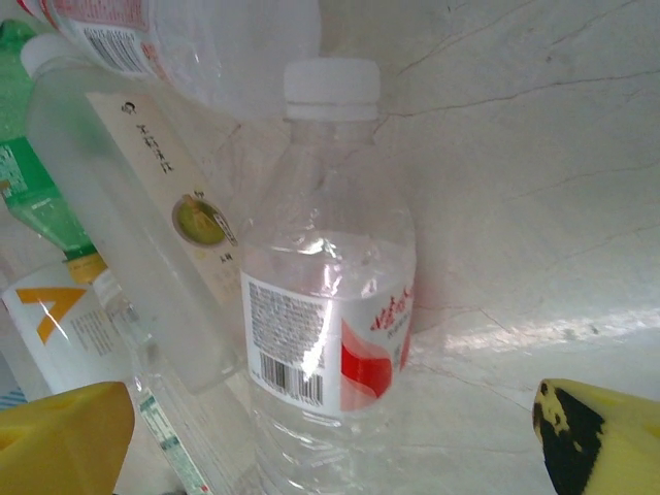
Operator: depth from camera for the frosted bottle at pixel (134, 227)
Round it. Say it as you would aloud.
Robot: nineteen centimetres
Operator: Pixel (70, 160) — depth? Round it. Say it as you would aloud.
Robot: twenty centimetres
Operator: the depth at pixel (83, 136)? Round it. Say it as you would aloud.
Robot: twenty centimetres
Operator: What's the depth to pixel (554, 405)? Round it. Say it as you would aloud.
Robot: nine centimetres
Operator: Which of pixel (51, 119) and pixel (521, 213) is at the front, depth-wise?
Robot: pixel (521, 213)
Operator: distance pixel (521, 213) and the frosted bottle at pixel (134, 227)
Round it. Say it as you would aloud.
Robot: seventeen centimetres
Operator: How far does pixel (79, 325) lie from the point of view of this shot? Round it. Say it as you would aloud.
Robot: twenty-nine centimetres
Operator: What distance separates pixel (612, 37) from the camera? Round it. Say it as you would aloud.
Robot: twelve centimetres
